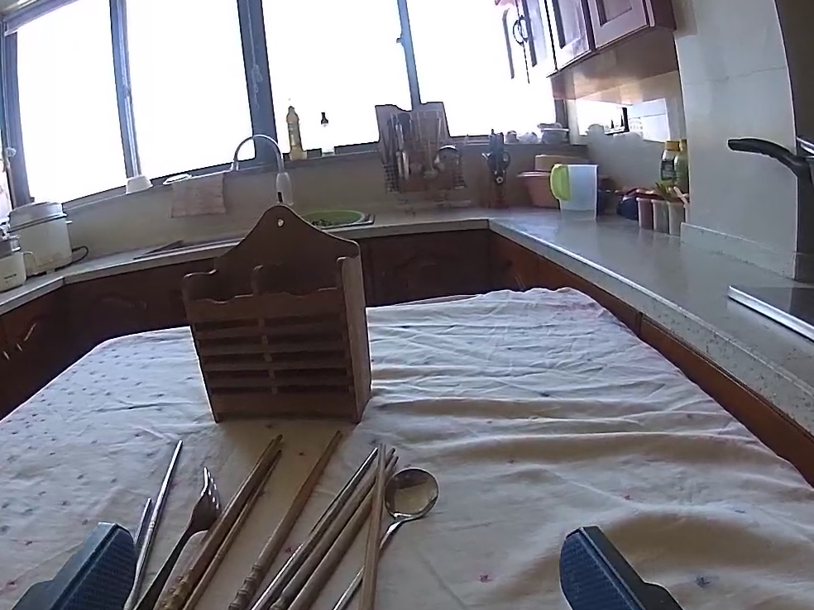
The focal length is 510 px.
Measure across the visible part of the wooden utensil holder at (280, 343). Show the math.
Actual size ≈ 19.4 cm
Edge pixels: (268, 209), (282, 418)
Size in the image = √((282 - 268)² + (418 - 209)²) = 209 px
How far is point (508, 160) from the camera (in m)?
1.677
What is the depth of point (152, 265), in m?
1.535
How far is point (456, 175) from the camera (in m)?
1.711
